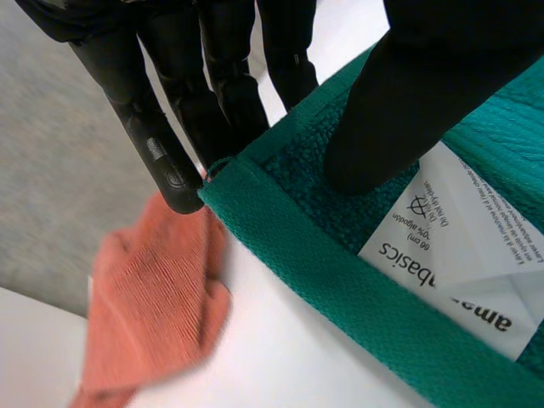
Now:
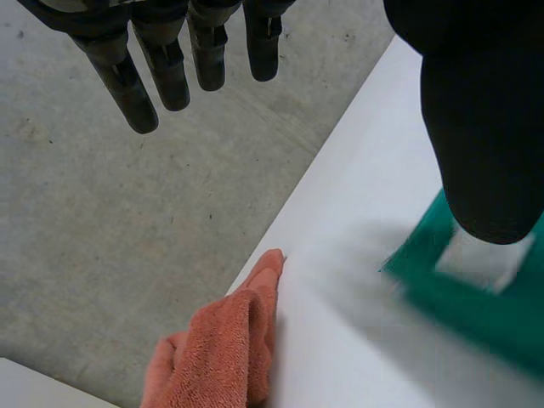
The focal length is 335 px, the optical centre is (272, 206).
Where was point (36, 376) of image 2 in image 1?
out of view
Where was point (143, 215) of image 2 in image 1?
[78, 113]
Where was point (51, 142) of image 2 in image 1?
out of view
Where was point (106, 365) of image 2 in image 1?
[41, 269]
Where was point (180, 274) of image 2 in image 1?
[121, 180]
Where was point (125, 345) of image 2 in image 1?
[62, 249]
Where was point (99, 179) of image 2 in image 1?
[22, 65]
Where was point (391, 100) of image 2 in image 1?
[347, 12]
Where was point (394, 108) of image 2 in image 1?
[350, 19]
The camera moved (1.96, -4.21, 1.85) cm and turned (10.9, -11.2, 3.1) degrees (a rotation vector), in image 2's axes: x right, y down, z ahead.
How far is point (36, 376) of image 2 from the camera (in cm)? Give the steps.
In image 1: out of view, so can't triangulate
Estimated depth ≈ 51.7 cm
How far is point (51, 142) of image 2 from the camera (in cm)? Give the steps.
In image 1: out of view, so can't triangulate
Estimated depth ≈ 51.8 cm
